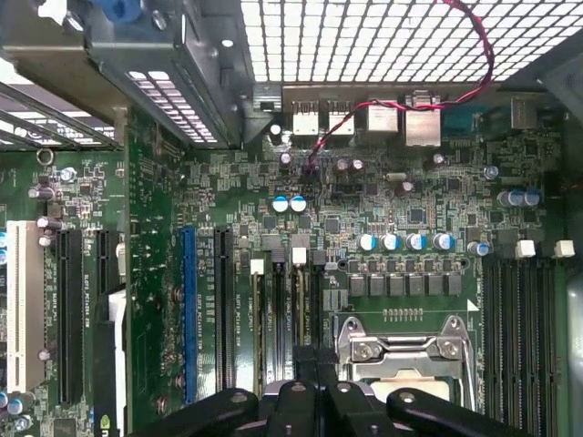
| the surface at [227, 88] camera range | 0.146 m |
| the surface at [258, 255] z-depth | 0.193 m |
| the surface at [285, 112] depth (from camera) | 0.182 m |
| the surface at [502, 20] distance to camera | 0.111 m |
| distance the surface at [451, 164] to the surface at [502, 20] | 0.093 m |
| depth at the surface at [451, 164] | 0.196 m |
